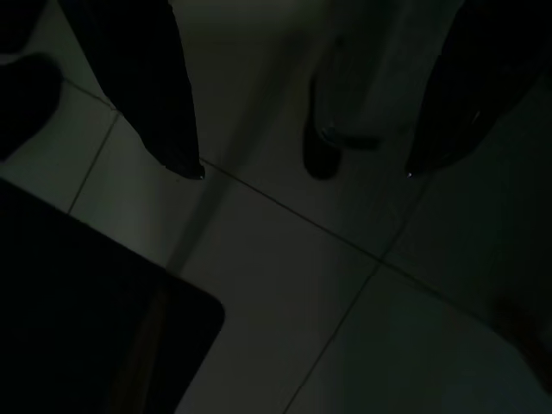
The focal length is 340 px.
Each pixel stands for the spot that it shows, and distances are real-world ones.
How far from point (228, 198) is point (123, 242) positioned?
0.223 metres

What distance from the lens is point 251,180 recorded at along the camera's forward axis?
629 mm

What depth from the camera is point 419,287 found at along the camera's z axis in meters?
0.647

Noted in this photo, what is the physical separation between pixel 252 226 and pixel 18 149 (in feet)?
1.526

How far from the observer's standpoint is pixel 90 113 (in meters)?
0.620

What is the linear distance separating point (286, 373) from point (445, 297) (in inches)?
13.44

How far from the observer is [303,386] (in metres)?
0.683

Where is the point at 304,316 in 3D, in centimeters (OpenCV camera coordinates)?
(5.3, 19.8, 65.6)

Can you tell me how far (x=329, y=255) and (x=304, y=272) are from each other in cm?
5.7

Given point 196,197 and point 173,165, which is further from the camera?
point 196,197

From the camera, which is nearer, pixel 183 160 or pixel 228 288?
pixel 183 160

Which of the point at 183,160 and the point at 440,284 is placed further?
the point at 440,284

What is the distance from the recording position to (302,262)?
25.32 inches

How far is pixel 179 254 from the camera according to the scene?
0.652 metres

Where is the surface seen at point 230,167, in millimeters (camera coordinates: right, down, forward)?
(-84, -83, 629)

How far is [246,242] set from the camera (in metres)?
0.646

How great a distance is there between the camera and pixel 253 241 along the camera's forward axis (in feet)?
2.120

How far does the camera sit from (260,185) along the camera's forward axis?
629 millimetres

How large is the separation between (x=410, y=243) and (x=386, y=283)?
86 mm

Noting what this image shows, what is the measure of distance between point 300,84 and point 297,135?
3.41 inches

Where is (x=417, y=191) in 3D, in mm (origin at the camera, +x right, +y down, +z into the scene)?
(257, -38, 620)
